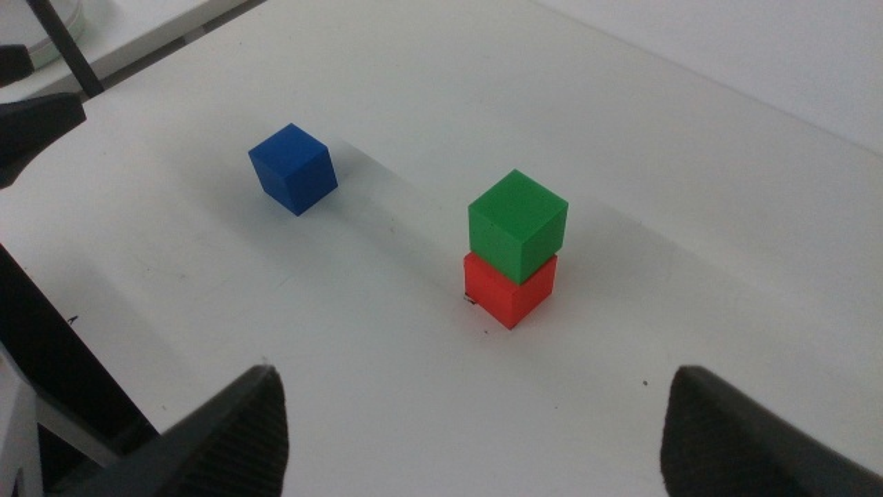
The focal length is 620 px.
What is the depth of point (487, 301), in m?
0.483
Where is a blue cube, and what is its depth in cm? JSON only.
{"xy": [293, 170], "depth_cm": 52.9}
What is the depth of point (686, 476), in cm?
10.9
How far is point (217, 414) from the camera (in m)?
0.095
